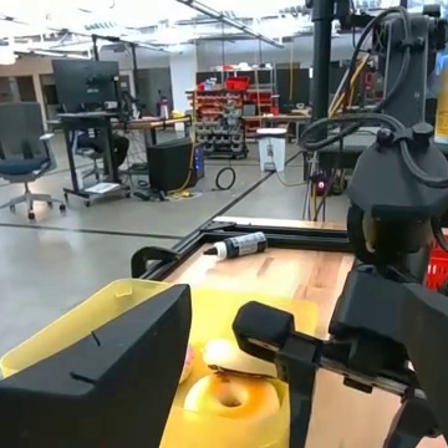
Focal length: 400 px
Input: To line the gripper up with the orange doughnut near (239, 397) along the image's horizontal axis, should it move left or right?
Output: left
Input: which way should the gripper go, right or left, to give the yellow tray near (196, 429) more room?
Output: right
